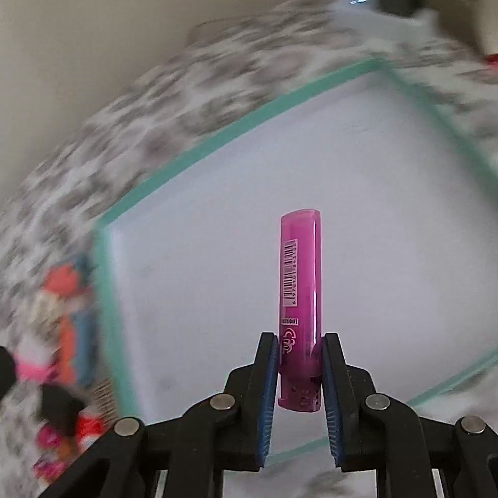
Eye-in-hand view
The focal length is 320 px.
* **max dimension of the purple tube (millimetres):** 81
